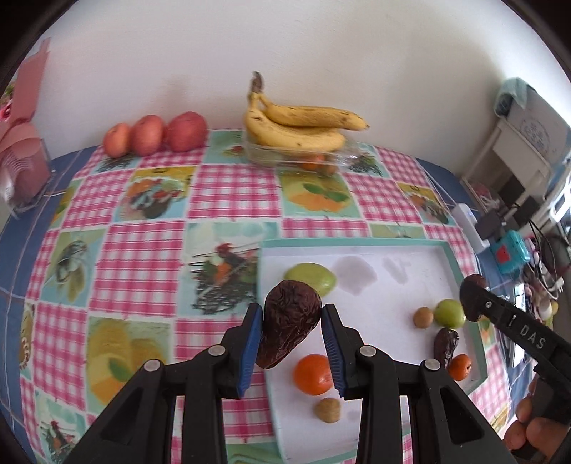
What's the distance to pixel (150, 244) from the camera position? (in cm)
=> 22.7 cm
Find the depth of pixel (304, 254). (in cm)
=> 25.2 cm
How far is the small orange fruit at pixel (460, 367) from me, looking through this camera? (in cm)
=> 18.0 cm
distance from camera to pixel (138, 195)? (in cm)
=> 25.6 cm
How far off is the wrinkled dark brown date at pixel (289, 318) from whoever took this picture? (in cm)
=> 10.8 cm
